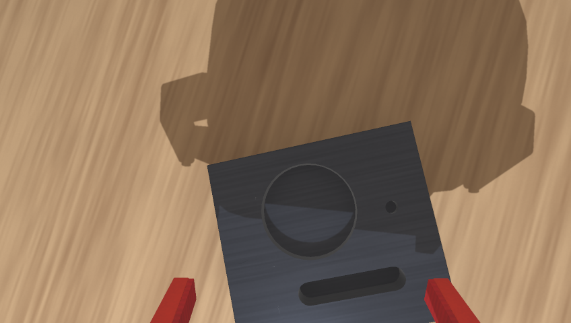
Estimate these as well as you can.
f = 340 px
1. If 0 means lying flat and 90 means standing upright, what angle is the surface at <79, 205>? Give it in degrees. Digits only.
0
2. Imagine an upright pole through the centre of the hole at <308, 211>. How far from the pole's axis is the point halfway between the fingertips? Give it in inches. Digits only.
1.1
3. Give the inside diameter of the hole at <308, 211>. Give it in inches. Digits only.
1.7
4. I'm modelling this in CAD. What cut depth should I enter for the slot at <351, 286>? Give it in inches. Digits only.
0.5
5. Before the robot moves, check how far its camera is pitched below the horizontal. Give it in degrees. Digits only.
82
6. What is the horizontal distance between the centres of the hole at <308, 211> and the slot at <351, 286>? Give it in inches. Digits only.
1.5
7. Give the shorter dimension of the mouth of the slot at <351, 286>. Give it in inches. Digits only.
0.4
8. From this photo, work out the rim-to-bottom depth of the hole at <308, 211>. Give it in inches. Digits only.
0.3
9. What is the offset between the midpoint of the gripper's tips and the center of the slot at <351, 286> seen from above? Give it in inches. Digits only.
0.7
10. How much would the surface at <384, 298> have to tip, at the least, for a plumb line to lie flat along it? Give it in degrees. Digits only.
90
